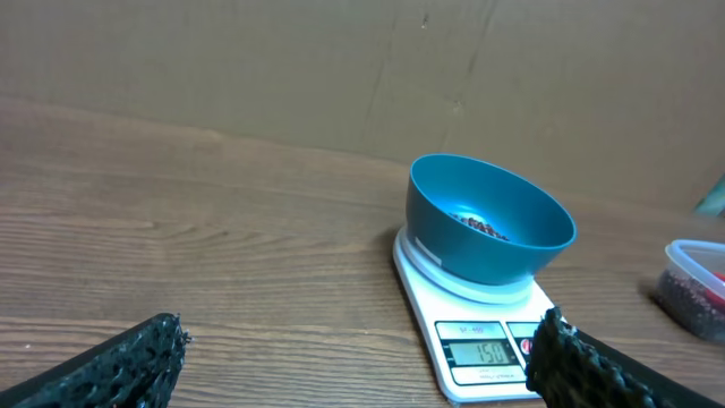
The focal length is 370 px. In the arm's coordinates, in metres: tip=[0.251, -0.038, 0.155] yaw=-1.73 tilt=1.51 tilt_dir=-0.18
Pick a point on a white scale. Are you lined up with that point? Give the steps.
White scale: at (479, 322)
Going straight down, the gripper lands: below the image
Error right in the image ~ 0.144 m
Error up in the image ~ 0.164 m
Image right, in the arm's axes = (cos(yaw), sin(yaw)) = (cos(-1.73), sin(-1.73)) = (-0.159, -0.987)
Image up, in the arm's axes = (-sin(yaw), cos(yaw)) = (0.987, -0.159)
Move = error right * image right + error up * image up = 0.144 * (-0.159, -0.987) + 0.164 * (0.987, -0.159) = (0.139, -0.168) m
Target = tip + move = (0.251, -0.038) + (0.139, -0.168) = (0.390, -0.206) m
Distance to move = sqrt(0.139**2 + (-0.168)**2) = 0.218 m
Lined up (within 0.02 m)? 0.218 >= 0.02, so no
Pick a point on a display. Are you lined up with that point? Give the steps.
Display: at (482, 353)
Going straight down, the gripper lands: below the image
Error right in the image ~ 0.140 m
Error up in the image ~ 0.135 m
Image right, in the arm's axes = (cos(yaw), sin(yaw)) = (cos(-1.73), sin(-1.73)) = (-0.159, -0.987)
Image up, in the arm's axes = (-sin(yaw), cos(yaw)) = (0.987, -0.159)
Move = error right * image right + error up * image up = 0.140 * (-0.159, -0.987) + 0.135 * (0.987, -0.159) = (0.111, -0.160) m
Target = tip + move = (0.251, -0.038) + (0.111, -0.160) = (0.362, -0.198) m
Distance to move = sqrt(0.111**2 + (-0.160)**2) = 0.195 m
Lined up (within 0.02 m)? 0.195 >= 0.02, so no
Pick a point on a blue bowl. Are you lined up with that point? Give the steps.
Blue bowl: at (459, 186)
Going straight down, the gripper lands: below the image
Error right in the image ~ 0.142 m
Error up in the image ~ 0.328 m
Image right, in the arm's axes = (cos(yaw), sin(yaw)) = (cos(-1.73), sin(-1.73)) = (-0.159, -0.987)
Image up, in the arm's axes = (-sin(yaw), cos(yaw)) = (0.987, -0.159)
Move = error right * image right + error up * image up = 0.142 * (-0.159, -0.987) + 0.328 * (0.987, -0.159) = (0.301, -0.192) m
Target = tip + move = (0.251, -0.038) + (0.301, -0.192) = (0.552, -0.230) m
Distance to move = sqrt(0.301**2 + (-0.192)**2) = 0.357 m
Lined up (within 0.02 m)? 0.357 >= 0.02, so no
